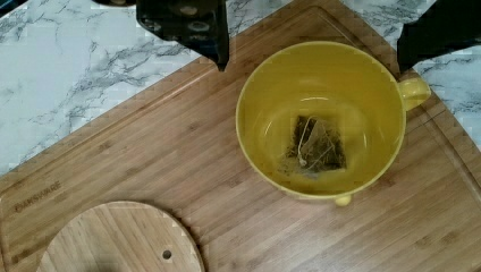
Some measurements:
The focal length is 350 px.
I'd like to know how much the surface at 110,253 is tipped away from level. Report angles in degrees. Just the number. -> 1
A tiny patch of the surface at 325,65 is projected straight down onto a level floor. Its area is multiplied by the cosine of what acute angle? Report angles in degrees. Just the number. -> 88
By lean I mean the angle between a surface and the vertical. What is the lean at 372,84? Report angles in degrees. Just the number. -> 4
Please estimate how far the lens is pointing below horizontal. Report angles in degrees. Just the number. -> 70
